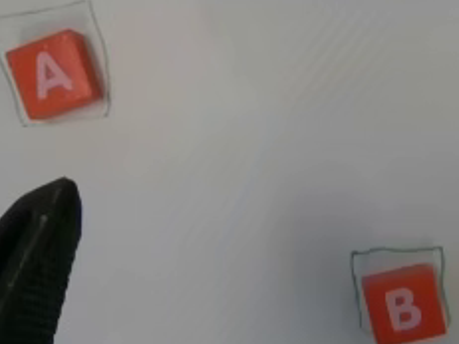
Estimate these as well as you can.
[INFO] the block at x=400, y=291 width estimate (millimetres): 31
